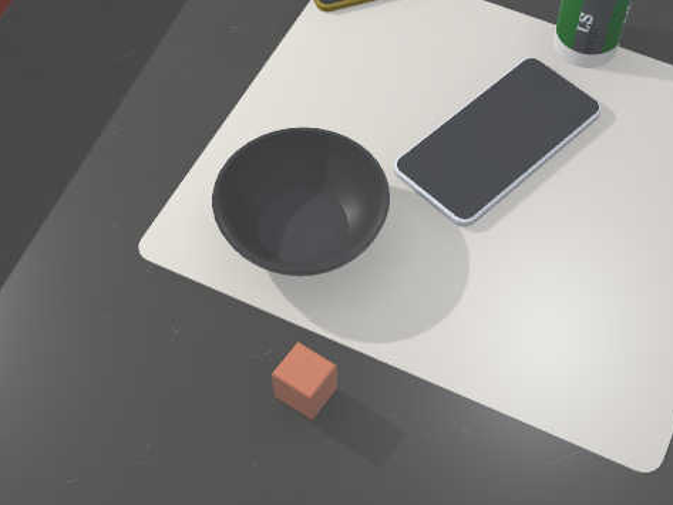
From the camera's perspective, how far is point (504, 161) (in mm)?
832

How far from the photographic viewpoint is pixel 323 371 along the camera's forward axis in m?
0.712

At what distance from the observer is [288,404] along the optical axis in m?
0.736

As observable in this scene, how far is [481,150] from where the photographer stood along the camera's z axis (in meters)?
0.838

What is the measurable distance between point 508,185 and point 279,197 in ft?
0.545

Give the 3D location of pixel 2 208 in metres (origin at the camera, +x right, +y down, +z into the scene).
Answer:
(-0.241, -0.032, 0.826)

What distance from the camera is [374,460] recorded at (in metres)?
0.715

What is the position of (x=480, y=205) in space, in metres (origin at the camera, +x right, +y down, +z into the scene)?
(0.103, -0.034, 0.811)

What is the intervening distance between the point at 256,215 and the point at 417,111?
155 mm

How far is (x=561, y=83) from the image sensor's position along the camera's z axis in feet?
2.865

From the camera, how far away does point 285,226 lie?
807 mm

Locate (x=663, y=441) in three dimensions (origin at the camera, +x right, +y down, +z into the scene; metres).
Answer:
(0.209, 0.121, 0.718)

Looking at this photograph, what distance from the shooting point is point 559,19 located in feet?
2.885

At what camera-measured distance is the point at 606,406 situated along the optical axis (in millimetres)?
732

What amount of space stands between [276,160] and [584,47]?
25.7 cm
